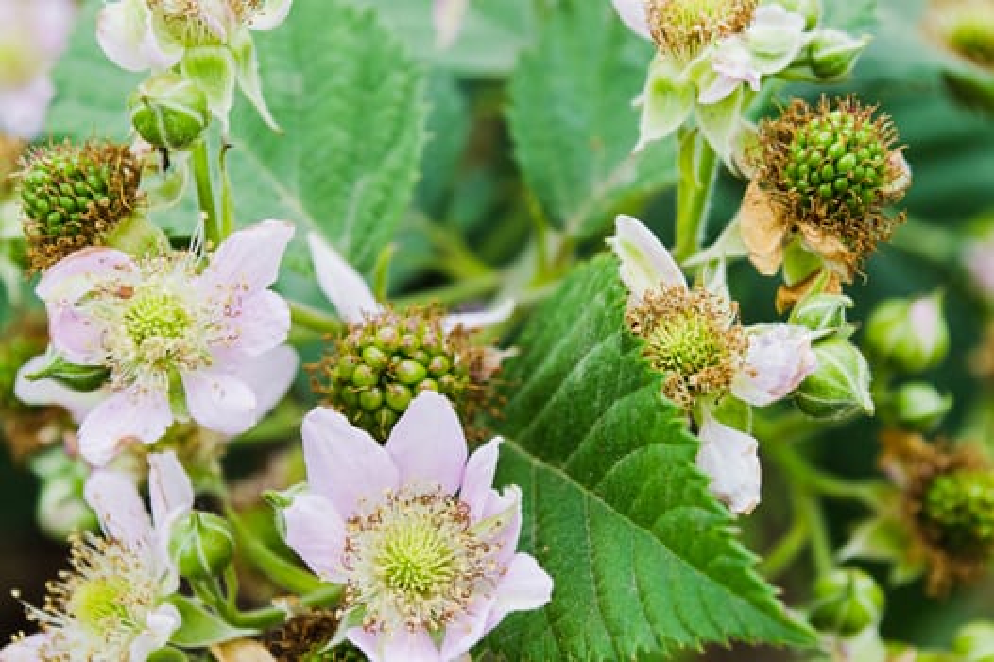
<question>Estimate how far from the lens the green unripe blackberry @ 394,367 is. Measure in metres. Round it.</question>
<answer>around 0.21 m</answer>
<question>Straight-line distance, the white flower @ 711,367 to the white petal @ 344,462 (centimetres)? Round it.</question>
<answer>around 4 cm</answer>
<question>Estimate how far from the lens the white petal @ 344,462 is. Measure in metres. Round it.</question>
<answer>around 0.20 m</answer>
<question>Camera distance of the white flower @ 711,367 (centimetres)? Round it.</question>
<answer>around 20 cm</answer>
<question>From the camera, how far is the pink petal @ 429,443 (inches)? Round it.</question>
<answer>around 8 in</answer>
